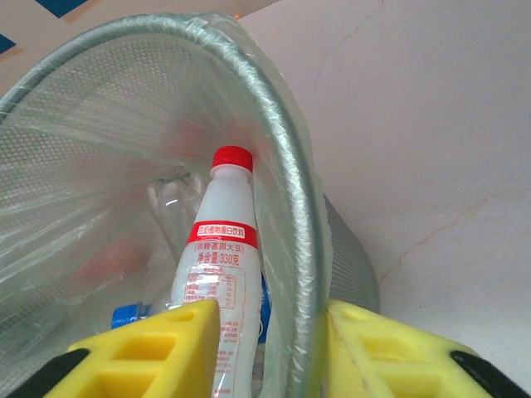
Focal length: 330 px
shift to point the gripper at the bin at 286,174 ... right: 5 mm / up: 36 mm
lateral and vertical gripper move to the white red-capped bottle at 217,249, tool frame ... left: 30 mm / down: 43 mm
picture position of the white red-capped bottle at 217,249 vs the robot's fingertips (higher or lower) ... higher
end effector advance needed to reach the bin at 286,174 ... 19 mm
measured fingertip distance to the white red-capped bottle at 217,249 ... 106 mm
